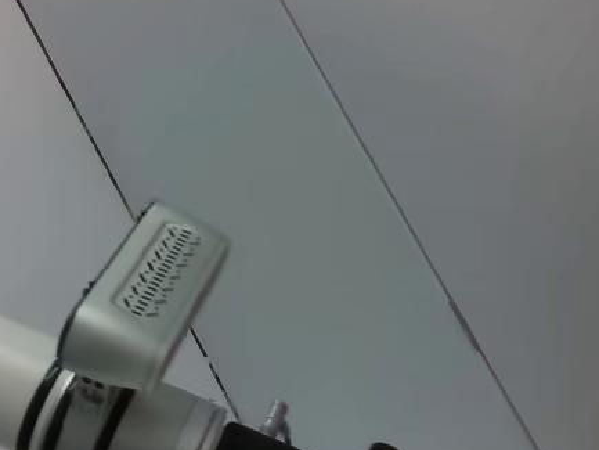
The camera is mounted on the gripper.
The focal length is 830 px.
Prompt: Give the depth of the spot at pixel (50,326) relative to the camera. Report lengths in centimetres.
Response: Estimated at 92.8 centimetres.

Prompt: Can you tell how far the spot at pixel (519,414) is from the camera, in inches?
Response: Roughly 26.7 inches.

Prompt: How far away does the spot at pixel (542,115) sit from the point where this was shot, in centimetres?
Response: 57.9 centimetres or so.

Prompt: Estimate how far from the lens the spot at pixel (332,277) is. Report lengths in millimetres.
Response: It's 791 millimetres away.

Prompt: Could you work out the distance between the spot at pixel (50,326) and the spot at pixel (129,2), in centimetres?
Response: The distance is about 36.4 centimetres.

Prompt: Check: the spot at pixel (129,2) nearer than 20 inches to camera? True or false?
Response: false

